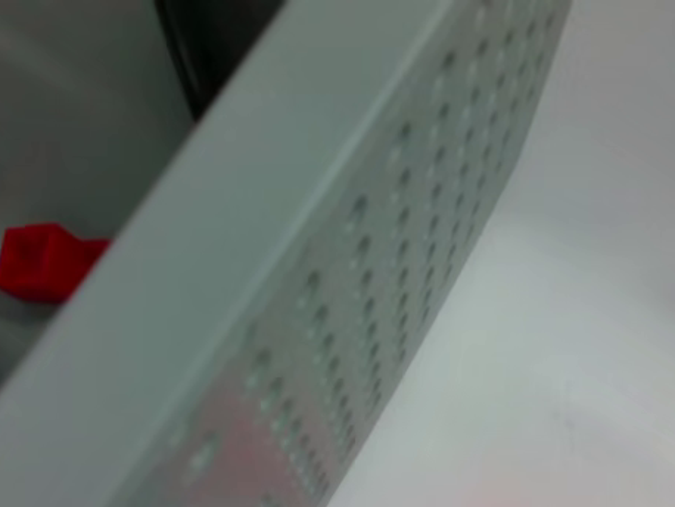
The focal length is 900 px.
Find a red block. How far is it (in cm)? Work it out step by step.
Position in the image: (43, 261)
Opposite edges: (35, 301), (60, 225)
Size in pixels = √((60 − 35)² + (301 − 225)²) = 80 px
Physical size ≈ 2.0 cm
Distance = focal length × physical size ÷ size in pixels = 900 × 2.0 ÷ 80 = 22.5 cm
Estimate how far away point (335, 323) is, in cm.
11.5
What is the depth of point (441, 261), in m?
0.172
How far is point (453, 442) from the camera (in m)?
0.208
